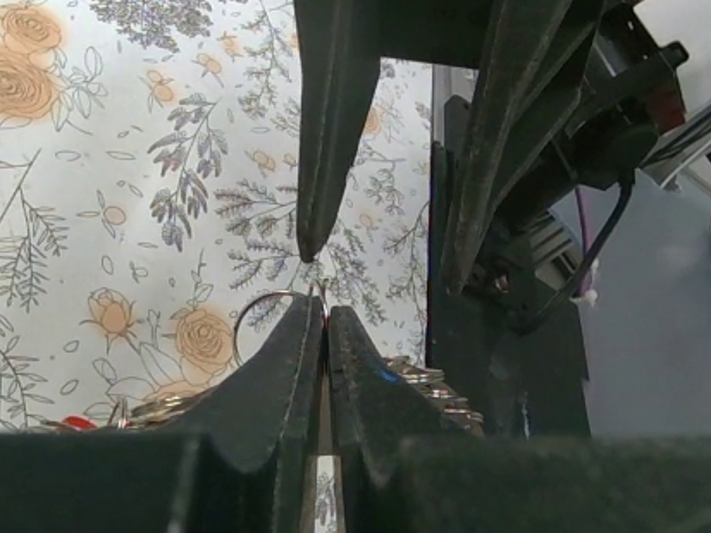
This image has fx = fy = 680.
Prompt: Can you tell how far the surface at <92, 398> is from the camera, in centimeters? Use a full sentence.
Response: The distance from the camera to the surface at <92, 398> is 23.3 centimeters.

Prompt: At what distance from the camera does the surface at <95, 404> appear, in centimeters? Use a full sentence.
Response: The depth of the surface at <95, 404> is 23.3 centimeters.

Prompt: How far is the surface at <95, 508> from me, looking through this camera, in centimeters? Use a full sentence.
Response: From where the picture was taken, the surface at <95, 508> is about 3.1 centimeters away.

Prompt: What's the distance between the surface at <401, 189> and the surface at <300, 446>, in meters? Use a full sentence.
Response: The surface at <401, 189> and the surface at <300, 446> sit about 0.356 meters from each other.

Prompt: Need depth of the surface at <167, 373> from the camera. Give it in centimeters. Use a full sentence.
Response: The surface at <167, 373> is at a depth of 25.6 centimeters.

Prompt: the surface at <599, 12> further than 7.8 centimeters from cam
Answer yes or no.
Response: yes

